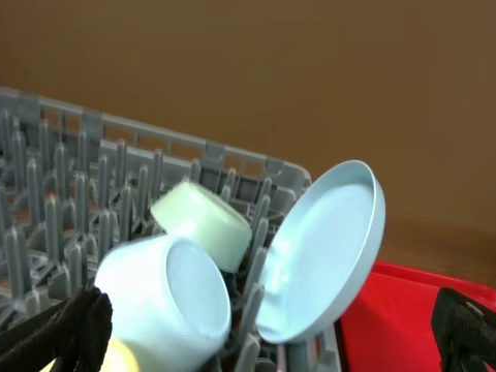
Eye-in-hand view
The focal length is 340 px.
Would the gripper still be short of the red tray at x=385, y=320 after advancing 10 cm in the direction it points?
Yep
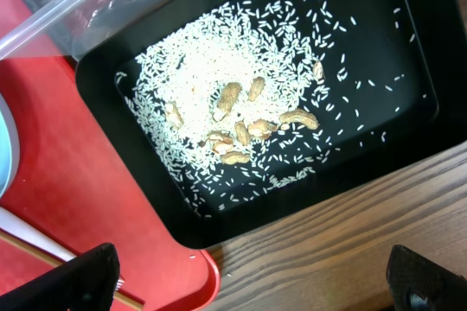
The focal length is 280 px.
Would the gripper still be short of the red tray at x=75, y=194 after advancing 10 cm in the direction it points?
Yep
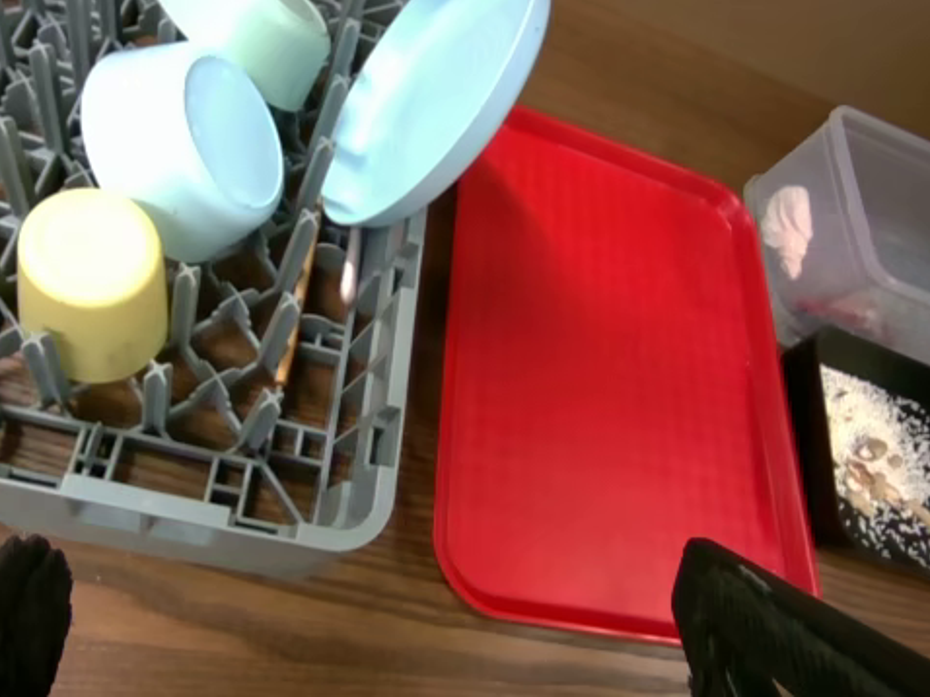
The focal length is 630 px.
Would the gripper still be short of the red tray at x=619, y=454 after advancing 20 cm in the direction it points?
Yep
